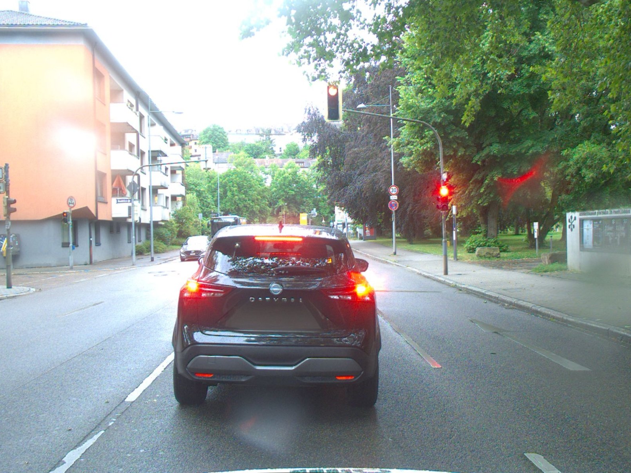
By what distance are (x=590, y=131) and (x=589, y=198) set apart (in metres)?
3.55

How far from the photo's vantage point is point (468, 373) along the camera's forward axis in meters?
7.19

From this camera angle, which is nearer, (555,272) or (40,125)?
(555,272)

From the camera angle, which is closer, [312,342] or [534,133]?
[312,342]

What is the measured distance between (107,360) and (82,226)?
28.6 m

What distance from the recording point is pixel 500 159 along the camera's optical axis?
32.5 metres

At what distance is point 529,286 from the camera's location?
1714cm

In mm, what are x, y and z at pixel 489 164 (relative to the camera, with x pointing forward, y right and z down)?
(33852, 9209, -3627)

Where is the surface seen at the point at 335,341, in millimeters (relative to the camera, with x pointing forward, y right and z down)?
(5146, 163, 806)

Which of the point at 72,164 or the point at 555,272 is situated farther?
the point at 72,164

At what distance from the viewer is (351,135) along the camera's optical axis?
2316 inches

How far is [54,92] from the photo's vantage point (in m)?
33.0

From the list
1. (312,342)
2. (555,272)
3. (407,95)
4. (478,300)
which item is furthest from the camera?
(407,95)

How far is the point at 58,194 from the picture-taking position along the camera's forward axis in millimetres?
33110

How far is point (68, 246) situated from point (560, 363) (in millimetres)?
30669

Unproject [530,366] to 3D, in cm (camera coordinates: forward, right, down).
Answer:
(761, 255, 147)

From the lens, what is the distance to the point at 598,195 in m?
32.9

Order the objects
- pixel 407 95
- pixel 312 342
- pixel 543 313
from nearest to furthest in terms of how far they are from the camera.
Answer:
pixel 312 342
pixel 543 313
pixel 407 95

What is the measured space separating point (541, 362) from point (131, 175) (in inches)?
1518

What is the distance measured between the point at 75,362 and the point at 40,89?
28.9 meters

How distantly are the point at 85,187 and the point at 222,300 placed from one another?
30.4 metres

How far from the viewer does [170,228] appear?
57.3 m

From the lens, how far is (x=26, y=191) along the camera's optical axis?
32.9 m
